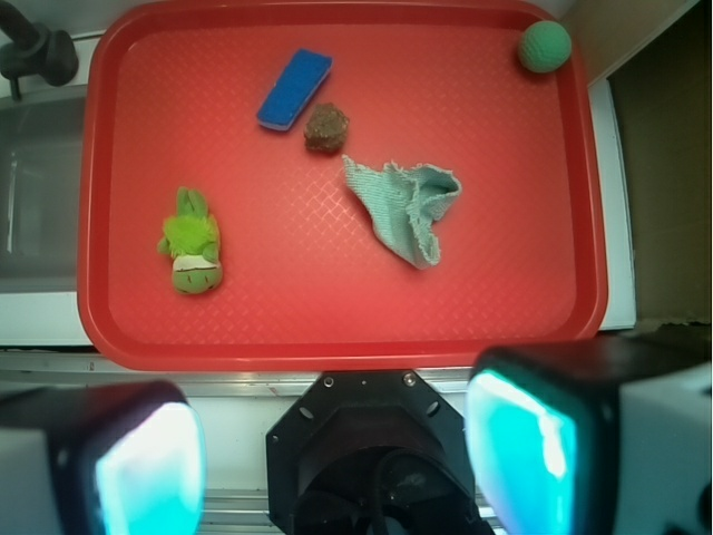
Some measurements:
Can I get the width of the green animal? (in cm) Digits only.
4

What's the span of the green animal along its longest direction? (in cm) Digits only.
8

